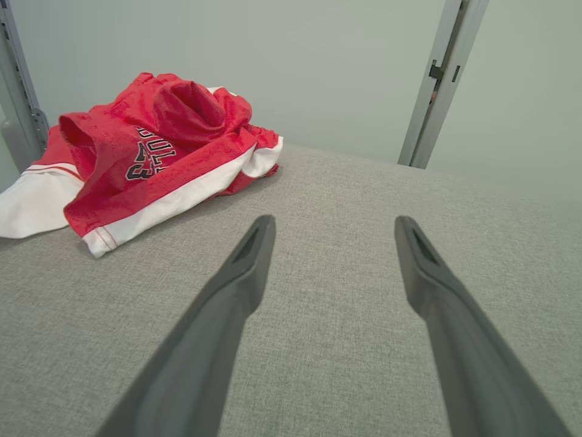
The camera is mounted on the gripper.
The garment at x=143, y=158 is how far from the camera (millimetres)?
255 mm.
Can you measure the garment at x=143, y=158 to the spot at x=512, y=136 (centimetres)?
77.6 cm.
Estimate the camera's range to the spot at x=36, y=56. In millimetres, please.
757 mm.
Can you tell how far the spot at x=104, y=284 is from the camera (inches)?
9.0 in.
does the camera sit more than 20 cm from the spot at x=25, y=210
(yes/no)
Yes.
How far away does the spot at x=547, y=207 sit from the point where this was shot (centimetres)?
36.7 cm.
